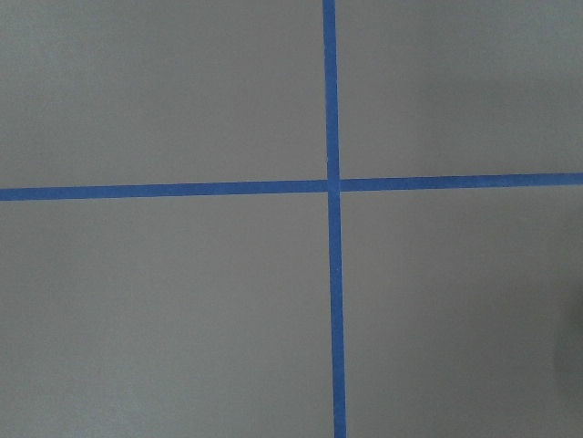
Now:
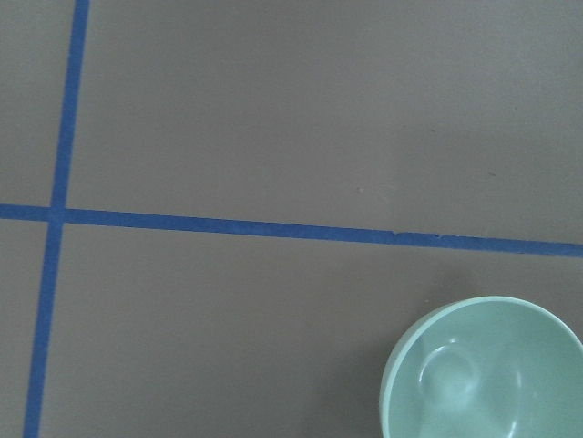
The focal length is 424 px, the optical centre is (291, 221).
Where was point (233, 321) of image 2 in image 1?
[488, 261]
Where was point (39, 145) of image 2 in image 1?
[312, 129]
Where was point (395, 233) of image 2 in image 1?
out of view
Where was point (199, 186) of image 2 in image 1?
[448, 149]
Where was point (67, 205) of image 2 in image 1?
[341, 176]
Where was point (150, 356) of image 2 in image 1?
[423, 294]
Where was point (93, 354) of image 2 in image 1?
[377, 296]
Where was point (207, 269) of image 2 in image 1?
[462, 219]
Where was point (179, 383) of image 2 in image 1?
[449, 315]
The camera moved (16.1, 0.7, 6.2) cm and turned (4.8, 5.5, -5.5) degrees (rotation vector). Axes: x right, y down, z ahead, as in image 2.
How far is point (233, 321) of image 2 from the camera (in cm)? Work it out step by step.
Same point in image 1: (488, 261)
Lens distortion: small
Corrected for the turn = (488, 261) rotated by (-4.8, -5.5, 5.5) degrees = (436, 311)
Parallax in x = 436 - 233 = 203 px
Pixels from centre = 436 - 291 = 145 px
Depth = (focal length · move right - pixels from centre · move ahead) / parallax = (424 · 16.1 - 145 · 6.2) / 203 = (6826.4 - 899) / 203 = 5927.4 / 203 = 29.2 cm
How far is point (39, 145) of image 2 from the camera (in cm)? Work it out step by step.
Same point in image 1: (312, 129)
Lens distortion: small
Corrected for the turn = (312, 129) rotated by (-4.8, -5.5, 5.5) degrees = (278, 166)
Parallax in x = 278 - 39 = 239 px
Pixels from centre = 278 - 291 = -13 px
Depth = (focal length · move right - pixels from centre · move ahead) / parallax = (424 · 16.1 - (-13) · 6.2) / 239 = (6826.4 - (-80.6)) / 239 = 6907 / 239 = 28.9 cm
